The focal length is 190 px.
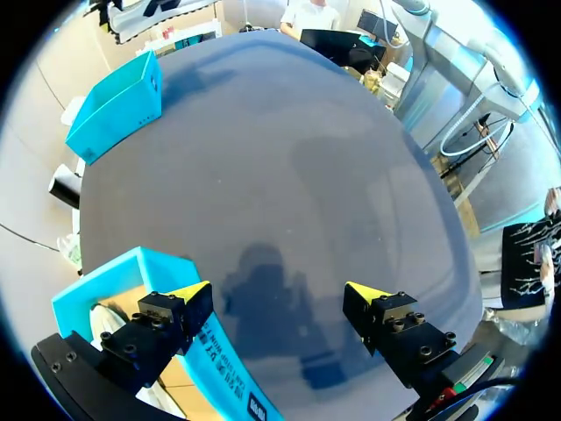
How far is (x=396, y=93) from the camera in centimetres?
138.7

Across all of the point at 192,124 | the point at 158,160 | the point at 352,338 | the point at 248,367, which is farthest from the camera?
the point at 192,124

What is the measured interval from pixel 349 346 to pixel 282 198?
29.4 centimetres

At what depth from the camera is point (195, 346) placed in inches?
5.74

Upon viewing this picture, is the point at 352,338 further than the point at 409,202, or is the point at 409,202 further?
the point at 409,202

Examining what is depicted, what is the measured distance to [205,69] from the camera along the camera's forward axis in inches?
18.66

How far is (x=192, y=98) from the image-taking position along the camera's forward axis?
0.41 metres

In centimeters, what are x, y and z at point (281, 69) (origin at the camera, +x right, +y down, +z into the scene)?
(0.9, -47.8, 47.6)

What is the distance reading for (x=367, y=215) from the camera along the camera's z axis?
0.33m

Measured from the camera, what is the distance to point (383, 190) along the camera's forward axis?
1.132 feet

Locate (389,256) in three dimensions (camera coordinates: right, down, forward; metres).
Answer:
(0.210, 0.080, 0.301)

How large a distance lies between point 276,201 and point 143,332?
29.0 cm

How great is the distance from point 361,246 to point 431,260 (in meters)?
0.20

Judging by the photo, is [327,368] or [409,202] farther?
[409,202]

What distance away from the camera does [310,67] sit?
1.620 feet

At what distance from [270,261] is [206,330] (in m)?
0.15

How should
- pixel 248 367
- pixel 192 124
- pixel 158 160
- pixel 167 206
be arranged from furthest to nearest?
1. pixel 192 124
2. pixel 158 160
3. pixel 167 206
4. pixel 248 367

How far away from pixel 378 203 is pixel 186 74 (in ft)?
2.43

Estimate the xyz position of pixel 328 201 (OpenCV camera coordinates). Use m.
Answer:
(0.089, -0.024, 0.329)

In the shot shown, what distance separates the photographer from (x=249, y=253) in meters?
0.29

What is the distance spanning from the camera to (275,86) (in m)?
0.44

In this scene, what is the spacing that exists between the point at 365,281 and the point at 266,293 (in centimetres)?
17.1

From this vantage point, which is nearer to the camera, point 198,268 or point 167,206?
point 198,268
